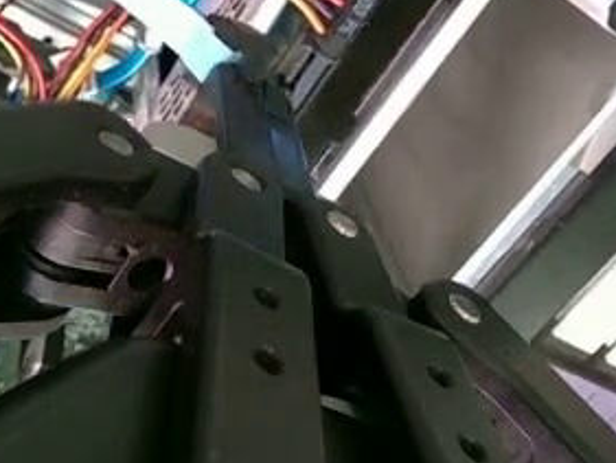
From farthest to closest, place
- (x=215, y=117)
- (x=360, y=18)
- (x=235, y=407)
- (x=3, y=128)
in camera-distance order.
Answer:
(x=360, y=18), (x=215, y=117), (x=3, y=128), (x=235, y=407)

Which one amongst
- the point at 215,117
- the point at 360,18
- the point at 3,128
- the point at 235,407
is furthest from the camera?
the point at 360,18

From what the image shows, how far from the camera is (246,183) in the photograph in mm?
122

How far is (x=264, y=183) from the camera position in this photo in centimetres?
12.4

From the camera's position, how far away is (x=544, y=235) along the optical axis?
8.96 inches

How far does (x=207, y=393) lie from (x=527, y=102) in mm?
224

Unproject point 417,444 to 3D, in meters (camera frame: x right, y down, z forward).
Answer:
(0.010, 0.020, 0.087)

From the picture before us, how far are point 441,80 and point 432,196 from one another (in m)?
0.052

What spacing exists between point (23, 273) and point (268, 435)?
0.154 ft

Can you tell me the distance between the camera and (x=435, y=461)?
8.4 cm

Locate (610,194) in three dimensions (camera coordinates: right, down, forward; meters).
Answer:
(0.072, -0.009, 0.222)

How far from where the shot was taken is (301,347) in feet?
0.293

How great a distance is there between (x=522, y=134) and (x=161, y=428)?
216 millimetres

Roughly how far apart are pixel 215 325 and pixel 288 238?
0.144 feet

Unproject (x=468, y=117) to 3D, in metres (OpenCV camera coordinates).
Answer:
(0.054, -0.040, 0.308)

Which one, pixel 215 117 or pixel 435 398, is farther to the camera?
pixel 215 117

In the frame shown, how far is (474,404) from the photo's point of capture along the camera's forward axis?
0.097m

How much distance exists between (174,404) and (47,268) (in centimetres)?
3.6

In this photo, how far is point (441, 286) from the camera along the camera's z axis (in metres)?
0.130

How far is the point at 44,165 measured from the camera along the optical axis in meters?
0.098

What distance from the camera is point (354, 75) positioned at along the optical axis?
0.215m

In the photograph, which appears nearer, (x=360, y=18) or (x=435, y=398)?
(x=435, y=398)
